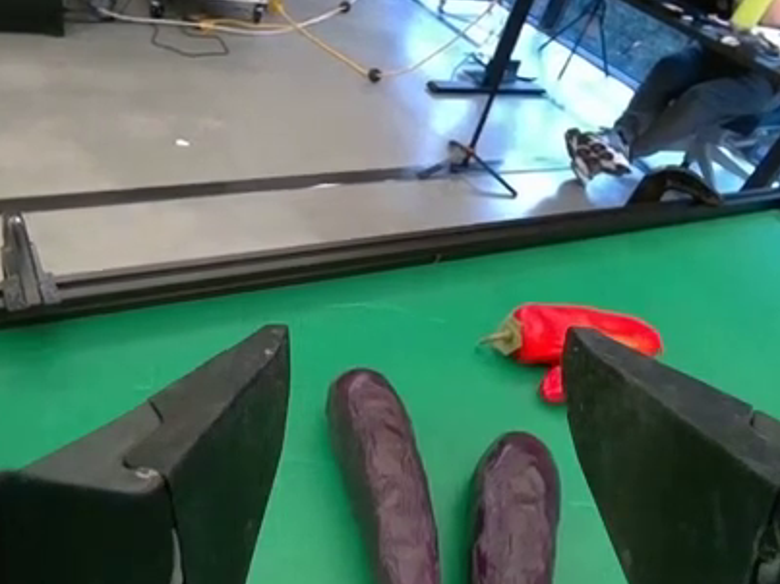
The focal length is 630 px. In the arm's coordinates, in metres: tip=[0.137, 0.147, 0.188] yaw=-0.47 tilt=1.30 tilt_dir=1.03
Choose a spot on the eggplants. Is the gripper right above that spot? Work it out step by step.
Eggplants: pixel (378, 438)
Going straight down, the gripper lands: below the image
Error right in the image ≈ 0.043 m
Error up in the image ≈ 0.110 m
Image right, in the arm's axes = (cos(yaw), sin(yaw)) = (cos(-0.47), sin(-0.47)) = (0.892, -0.453)
Image up, in the arm's axes = (-sin(yaw), cos(yaw)) = (0.453, 0.892)
Move = error right × image right + error up × image up = 0.043 × (0.892, -0.453) + 0.110 × (0.453, 0.892) = (0.088, 0.079) m
New position = tip + move = (0.137, 0.147) + (0.088, 0.079) = (0.225, 0.226) m
Length of the move = √(0.088² + 0.079²) = 0.118 m
Lined up (within 0.02 m)? 0.118 ≥ 0.02, so no
